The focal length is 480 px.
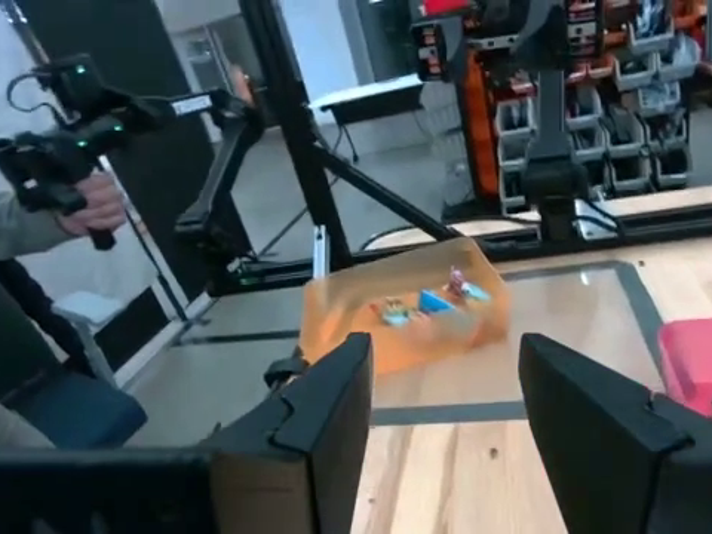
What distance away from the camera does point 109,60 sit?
2594 mm

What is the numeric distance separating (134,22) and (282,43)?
2.578 m

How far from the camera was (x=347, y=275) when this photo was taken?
653mm

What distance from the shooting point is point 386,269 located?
66.2cm

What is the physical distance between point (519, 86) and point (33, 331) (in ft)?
7.000

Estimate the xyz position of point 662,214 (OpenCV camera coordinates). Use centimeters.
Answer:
(46.7, -8.0, 68.7)

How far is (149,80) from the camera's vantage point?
2.830 meters

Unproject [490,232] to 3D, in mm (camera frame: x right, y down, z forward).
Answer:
(229, -59, 797)

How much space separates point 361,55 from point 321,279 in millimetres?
4568

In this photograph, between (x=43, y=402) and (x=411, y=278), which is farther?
(x=43, y=402)

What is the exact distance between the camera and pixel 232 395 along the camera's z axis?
6.772ft

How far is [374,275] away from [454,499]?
1.068 feet

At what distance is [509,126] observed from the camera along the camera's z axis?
7.302 ft

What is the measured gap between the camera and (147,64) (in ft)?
9.282

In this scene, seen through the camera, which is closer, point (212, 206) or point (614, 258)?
point (614, 258)

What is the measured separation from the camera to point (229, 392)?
2.079 m

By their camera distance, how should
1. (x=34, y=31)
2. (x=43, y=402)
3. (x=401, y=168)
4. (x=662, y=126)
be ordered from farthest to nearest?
(x=401, y=168)
(x=34, y=31)
(x=662, y=126)
(x=43, y=402)

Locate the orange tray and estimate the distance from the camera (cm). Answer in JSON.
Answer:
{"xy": [407, 321], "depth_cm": 54.2}
